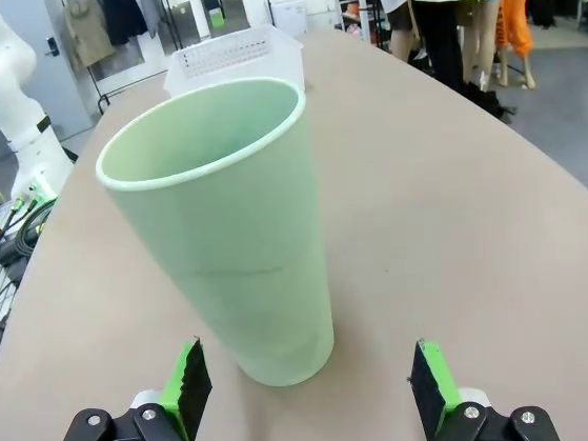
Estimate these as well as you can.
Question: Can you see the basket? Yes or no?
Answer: yes

